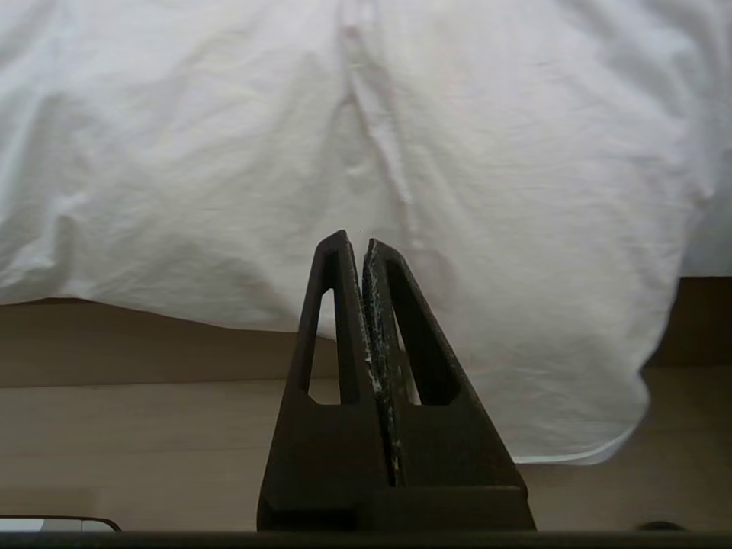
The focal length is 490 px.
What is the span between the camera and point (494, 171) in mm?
398

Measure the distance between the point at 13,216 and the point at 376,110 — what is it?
347 mm

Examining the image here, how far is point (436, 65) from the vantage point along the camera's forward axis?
386 mm

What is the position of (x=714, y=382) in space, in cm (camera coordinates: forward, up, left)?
(89.9, -18.7, -60.0)

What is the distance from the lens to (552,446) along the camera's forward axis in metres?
0.534

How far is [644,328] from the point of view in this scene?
1.523 feet

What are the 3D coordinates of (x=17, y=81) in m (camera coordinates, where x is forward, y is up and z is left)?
(0.407, 0.170, 0.305)

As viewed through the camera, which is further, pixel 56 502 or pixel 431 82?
pixel 56 502

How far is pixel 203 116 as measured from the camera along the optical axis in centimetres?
41.7

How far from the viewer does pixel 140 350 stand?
2.544ft

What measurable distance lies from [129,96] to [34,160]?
0.110 m

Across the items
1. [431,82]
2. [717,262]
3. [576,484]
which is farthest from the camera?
[576,484]

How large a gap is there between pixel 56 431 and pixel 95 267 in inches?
18.96

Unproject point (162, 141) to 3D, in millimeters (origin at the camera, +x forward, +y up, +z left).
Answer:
(413, 115, 176)

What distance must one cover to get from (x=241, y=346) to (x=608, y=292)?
1.816 feet

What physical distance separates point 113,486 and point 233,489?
0.182m

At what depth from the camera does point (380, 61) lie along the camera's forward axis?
0.386 meters

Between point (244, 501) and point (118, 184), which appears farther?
point (244, 501)

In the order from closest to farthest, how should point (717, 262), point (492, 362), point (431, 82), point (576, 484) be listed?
point (431, 82) < point (492, 362) < point (717, 262) < point (576, 484)

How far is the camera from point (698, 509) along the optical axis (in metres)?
0.751

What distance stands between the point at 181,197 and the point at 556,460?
0.466 meters

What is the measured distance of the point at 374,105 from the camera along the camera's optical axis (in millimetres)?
405

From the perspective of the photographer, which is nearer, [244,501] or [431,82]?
[431,82]
